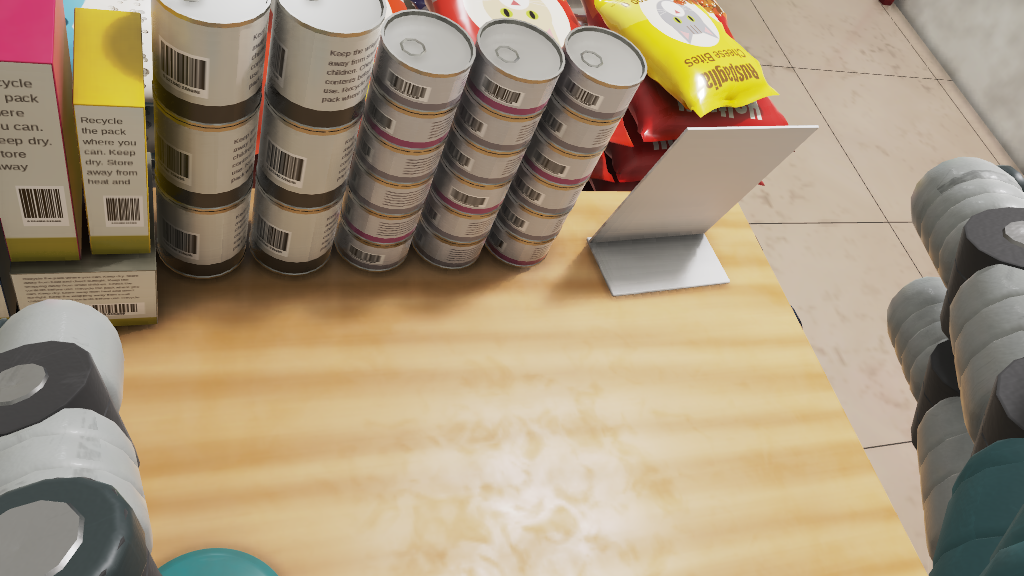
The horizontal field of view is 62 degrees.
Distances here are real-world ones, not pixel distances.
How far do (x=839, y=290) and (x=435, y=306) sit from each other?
1.515 metres

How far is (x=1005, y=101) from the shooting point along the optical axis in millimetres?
2656

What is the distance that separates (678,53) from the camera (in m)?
1.074

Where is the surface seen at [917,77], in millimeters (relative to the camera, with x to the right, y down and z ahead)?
(1321, -686, 2767)

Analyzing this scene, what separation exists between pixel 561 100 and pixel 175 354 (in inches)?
14.58

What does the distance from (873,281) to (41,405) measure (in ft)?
7.200

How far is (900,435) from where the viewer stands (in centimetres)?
181.9

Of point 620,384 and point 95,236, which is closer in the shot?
point 95,236

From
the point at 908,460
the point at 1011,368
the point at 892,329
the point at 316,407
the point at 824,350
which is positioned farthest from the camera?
the point at 824,350

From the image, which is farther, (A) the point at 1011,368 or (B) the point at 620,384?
(B) the point at 620,384

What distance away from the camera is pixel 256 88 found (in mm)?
590

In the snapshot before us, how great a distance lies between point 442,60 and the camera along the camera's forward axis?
24.30 inches

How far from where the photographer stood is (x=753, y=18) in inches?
104.88

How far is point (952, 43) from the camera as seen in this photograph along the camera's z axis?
2822 mm

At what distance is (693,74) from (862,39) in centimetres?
204.9

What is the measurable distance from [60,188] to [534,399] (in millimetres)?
409

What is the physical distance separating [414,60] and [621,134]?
522 mm

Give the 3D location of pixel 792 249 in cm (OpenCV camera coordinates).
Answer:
(68.3, -9.4, 206.9)

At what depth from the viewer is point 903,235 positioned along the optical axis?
7.350 feet

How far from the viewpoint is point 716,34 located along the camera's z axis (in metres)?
1.128

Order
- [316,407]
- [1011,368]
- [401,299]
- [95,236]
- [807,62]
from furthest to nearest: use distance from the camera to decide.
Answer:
[807,62]
[401,299]
[316,407]
[95,236]
[1011,368]

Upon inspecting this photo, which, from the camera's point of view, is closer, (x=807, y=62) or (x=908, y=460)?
(x=908, y=460)

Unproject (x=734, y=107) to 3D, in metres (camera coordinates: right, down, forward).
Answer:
(0.300, -0.243, 1.146)
